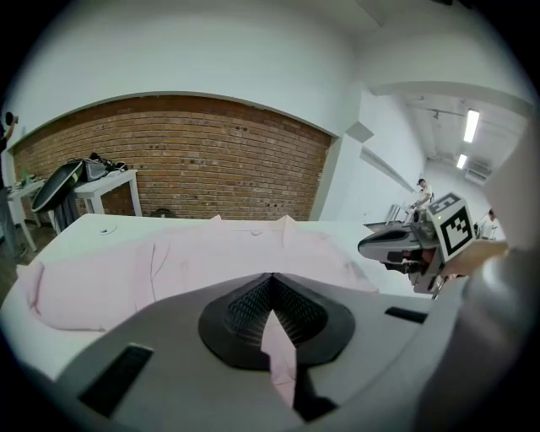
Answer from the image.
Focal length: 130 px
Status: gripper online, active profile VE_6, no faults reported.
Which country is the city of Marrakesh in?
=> Marrakesh is in Morocco.
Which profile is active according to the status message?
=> VE_6
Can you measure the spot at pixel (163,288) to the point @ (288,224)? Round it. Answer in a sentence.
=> The straight-line distance between the spot at pixel (163,288) and the point @ (288,224) is 0.3 meters.
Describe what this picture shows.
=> A gripper holds part of a pink cloth spread on a white table, with another gripper bearing a black-and-white marker on the right and a brick wall behind.
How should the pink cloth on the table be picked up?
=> Pinch it gently at an edge and lift slowly so it doesn't bunch up.
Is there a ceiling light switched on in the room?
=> Yes, it is on.
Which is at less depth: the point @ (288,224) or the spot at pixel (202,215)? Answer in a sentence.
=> Weighing the point @ (288,224) against the spot at pixel (202,215) for camera distance, the nearer is the point @ (288,224).
